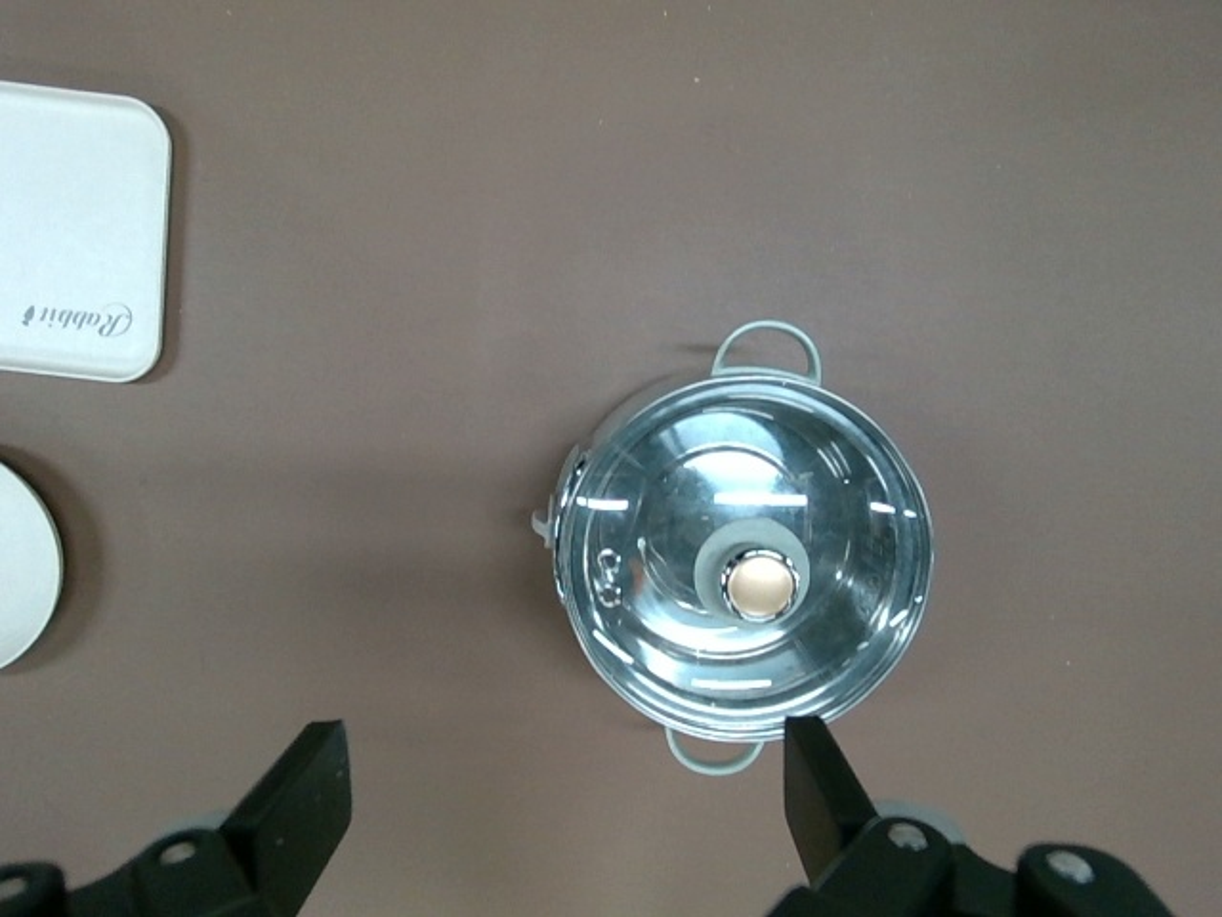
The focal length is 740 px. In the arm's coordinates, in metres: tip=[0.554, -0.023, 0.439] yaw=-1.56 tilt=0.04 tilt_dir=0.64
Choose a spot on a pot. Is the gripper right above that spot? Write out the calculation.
Pot: pixel (736, 530)
Spot straight below the gripper: (607, 503)
Offset right in the image ≈ 0.081 m
Offset up in the image ≈ -0.009 m
Image right, in the arm's axes = (cos(yaw), sin(yaw)) = (cos(-1.56), sin(-1.56)) = (0.011, -1.000)
Image up, in the arm's axes = (-sin(yaw), cos(yaw)) = (1.000, 0.011)
Move = offset right × image right + offset up × image up = 0.081 × (0.011, -1.000) + (-0.009) × (1.000, 0.011) = (-0.008, -0.081) m
New position = tip + move = (0.554, -0.023) + (-0.008, -0.081) = (0.546, -0.104) m
Distance to move = √((-0.008)² + (-0.081)²) = 0.081 m
Lined up (within 0.02 m)? 0.081 ≥ 0.02, so no
